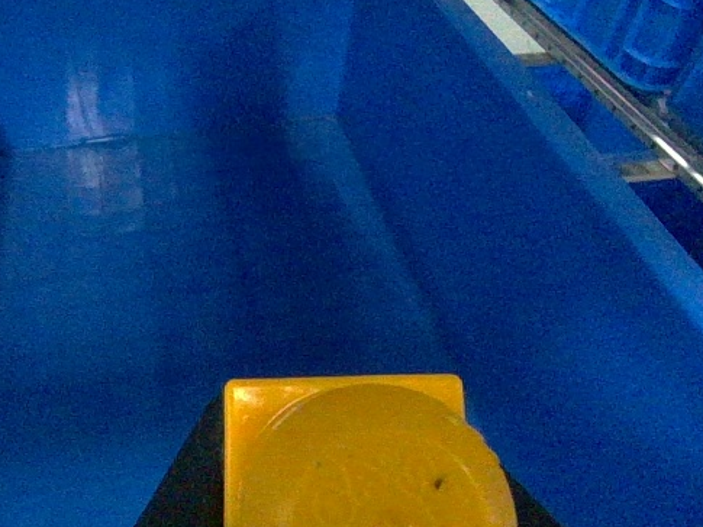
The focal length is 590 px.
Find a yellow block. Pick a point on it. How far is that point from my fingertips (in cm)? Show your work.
Where the fingertips would meet: pixel (318, 419), depth: about 10.0 cm
Yellow block: pixel (368, 508), depth: about 6.3 cm
Forward = object depth - fingertip depth = 6.3 - 10.0 = -3.7 cm
Right of the fingertips: about 0.2 cm
Down from the fingertips: about 0.1 cm
Total distance = sqrt(forward^2 + right^2 + down^2) = sqrt((-3.7)^2 + 0.2^2 + 0.1^2) = 3.7 cm
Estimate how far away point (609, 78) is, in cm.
66.0
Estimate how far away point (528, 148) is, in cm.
26.9
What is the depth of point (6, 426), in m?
0.352
